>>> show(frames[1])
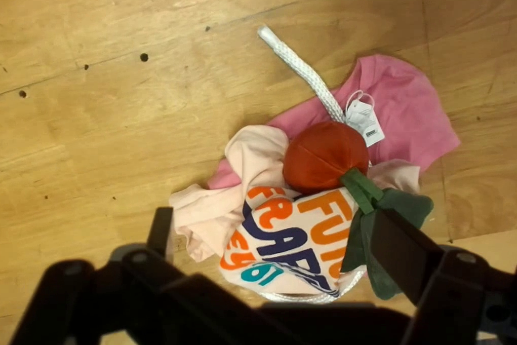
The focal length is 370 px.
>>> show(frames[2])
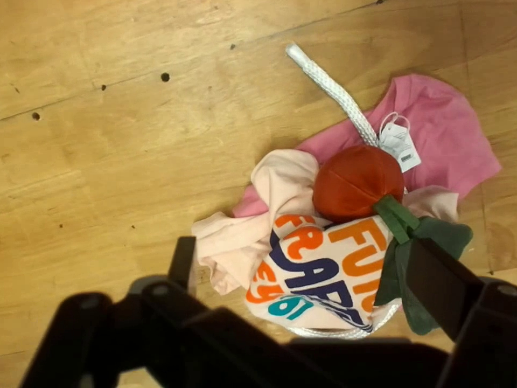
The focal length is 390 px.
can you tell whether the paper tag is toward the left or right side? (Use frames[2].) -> right
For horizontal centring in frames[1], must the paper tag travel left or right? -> left
